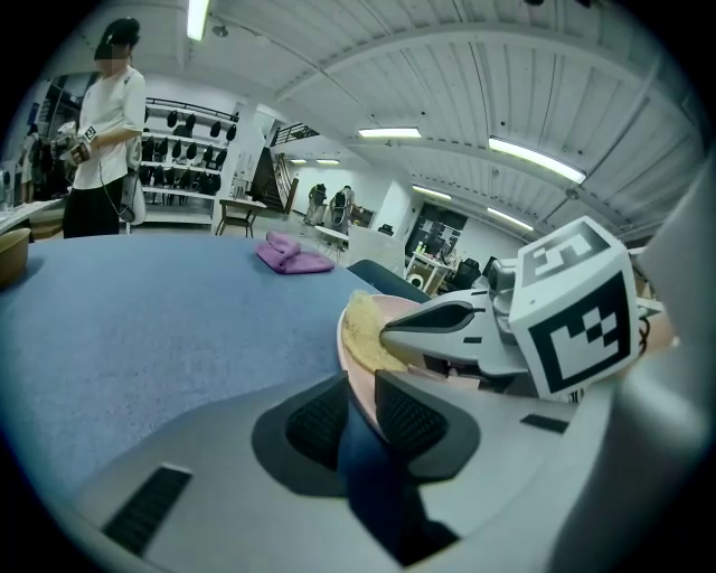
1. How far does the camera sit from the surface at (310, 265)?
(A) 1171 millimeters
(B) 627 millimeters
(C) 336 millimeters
(C) 336 millimeters
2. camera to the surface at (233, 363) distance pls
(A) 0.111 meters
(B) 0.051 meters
(A) 0.111 meters
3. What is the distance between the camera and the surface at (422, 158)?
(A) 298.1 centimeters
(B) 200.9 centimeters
(A) 298.1 centimeters
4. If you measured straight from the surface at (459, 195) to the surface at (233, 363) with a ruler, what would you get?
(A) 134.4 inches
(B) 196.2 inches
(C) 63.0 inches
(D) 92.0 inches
(B) 196.2 inches
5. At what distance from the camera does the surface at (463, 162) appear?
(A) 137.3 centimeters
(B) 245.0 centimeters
(B) 245.0 centimeters
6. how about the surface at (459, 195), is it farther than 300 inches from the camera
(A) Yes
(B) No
(B) No
